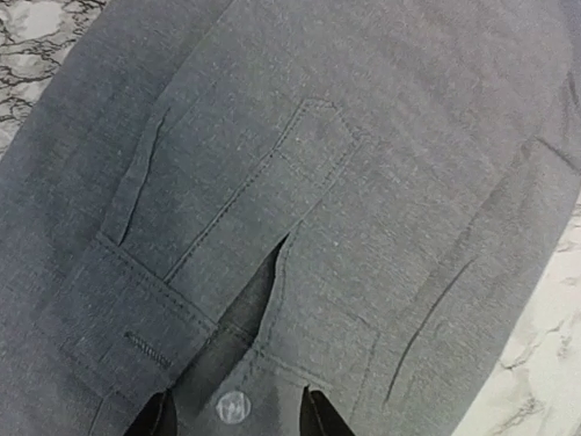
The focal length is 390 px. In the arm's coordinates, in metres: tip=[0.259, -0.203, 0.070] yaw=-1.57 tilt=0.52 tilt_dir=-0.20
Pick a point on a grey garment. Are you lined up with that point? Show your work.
Grey garment: at (360, 94)
Going straight down, the gripper lands at: (222, 351)
Gap right in the picture ≈ 0.061 m
Gap up in the picture ≈ 0.107 m
Picture right, in the arm's axes = (cos(yaw), sin(yaw)) = (cos(-1.57), sin(-1.57)) = (0.001, -1.000)
Picture up, in the arm's axes = (-sin(yaw), cos(yaw)) = (1.000, 0.001)
Move = gap right * picture right + gap up * picture up = 0.061 * (0.001, -1.000) + 0.107 * (1.000, 0.001) = (0.107, -0.061) m
Goal = tip + move = (0.259, -0.203) + (0.107, -0.061) = (0.366, -0.264) m
Distance to move = sqrt(0.107^2 + (-0.061)^2) = 0.123 m
Lined up (within 0.02 m)? 0.123 >= 0.02, so no
